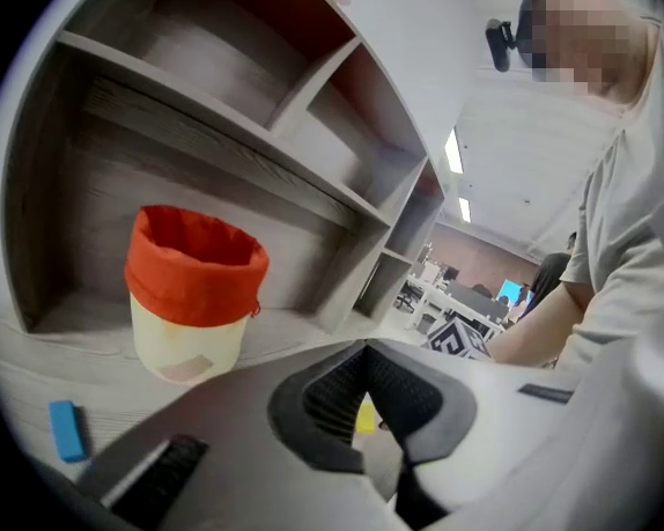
In camera coordinates, the container at (194, 290) has a depth of 14.8cm.
In camera coordinates, point (244, 160) has a depth of 25.3cm.
In camera coordinates, point (221, 147) has a depth of 22.1cm.
In camera coordinates, point (249, 148) has a depth of 24.2cm.
